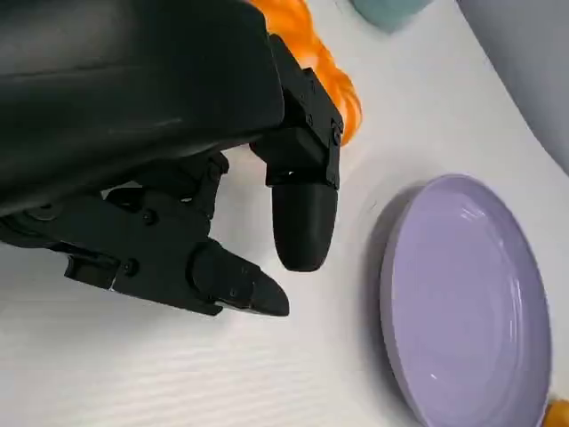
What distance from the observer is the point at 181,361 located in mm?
164

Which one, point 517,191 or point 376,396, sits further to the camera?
point 517,191

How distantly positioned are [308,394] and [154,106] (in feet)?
0.603

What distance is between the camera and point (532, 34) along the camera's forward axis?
1.326ft

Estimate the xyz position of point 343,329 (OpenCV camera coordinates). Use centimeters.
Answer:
(3.4, 7.1, 21.7)

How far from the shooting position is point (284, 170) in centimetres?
14.2

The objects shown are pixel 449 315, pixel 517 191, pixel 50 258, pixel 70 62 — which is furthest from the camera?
pixel 517 191

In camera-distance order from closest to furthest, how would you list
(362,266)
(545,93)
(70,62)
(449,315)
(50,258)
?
(70,62) → (50,258) → (362,266) → (449,315) → (545,93)

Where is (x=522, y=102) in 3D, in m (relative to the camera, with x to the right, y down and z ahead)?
(0.304, -0.147, 0.452)

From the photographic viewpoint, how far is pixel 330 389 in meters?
0.204

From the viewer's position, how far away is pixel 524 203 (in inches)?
14.98

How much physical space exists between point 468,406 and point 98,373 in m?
0.249

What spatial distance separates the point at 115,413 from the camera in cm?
14.6

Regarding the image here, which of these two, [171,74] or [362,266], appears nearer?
[171,74]

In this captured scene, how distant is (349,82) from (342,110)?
3.1cm

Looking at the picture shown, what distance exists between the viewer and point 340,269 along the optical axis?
0.739 ft

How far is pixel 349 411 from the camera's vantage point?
0.682 feet

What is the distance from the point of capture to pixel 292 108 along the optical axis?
11.8 centimetres

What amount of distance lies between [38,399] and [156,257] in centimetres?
10.3

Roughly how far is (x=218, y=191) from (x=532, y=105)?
0.456 metres

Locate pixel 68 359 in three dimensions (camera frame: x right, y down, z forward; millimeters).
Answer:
(-90, 60, 142)

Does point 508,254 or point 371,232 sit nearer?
point 371,232

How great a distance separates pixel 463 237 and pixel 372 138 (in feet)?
0.381
